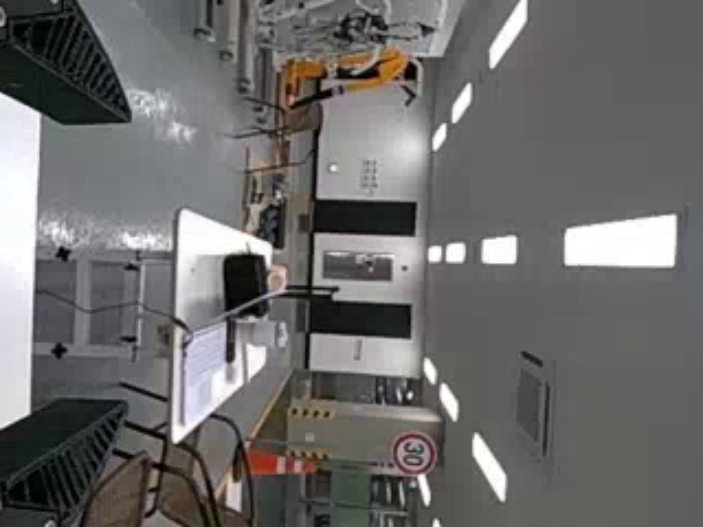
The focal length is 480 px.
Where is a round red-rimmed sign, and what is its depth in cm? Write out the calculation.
Position in the image: (414, 444)
Edges: (394, 454), (436, 454)
Size in the image = 436 - 394 = 42 px
True size ≈ 42.4 cm
Distance = focal length × true size / size in the image = 480 × 42.4 / 42 = 484.6 cm
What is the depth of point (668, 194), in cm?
251.0
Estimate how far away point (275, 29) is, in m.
4.792
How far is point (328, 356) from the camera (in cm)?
965.7
